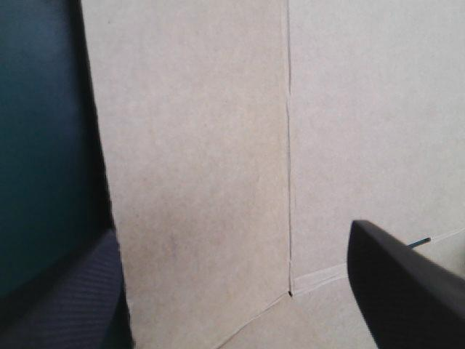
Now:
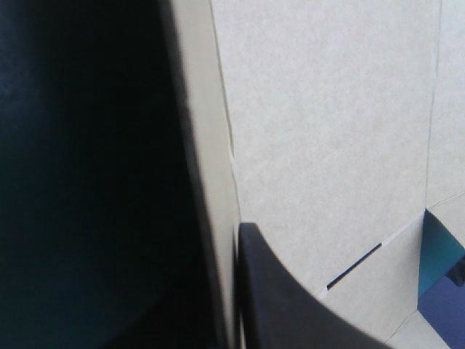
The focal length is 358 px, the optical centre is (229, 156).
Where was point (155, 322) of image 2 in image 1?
on the gripper
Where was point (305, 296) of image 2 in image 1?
on the gripper
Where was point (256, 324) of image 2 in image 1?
on the gripper
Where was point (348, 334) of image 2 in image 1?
on the gripper
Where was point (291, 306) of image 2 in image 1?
on the gripper
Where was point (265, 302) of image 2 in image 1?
on the gripper
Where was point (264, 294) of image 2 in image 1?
on the gripper
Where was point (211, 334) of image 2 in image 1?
on the gripper
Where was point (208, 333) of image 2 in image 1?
on the gripper
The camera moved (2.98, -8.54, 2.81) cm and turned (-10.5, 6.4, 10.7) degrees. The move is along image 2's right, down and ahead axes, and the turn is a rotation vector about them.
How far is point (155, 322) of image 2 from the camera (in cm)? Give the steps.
In image 1: it moves with the camera, so can't triangulate
Estimated depth ≈ 6.7 cm
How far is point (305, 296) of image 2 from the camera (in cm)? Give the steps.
In image 1: it moves with the camera, so can't triangulate
Estimated depth ≈ 7.5 cm
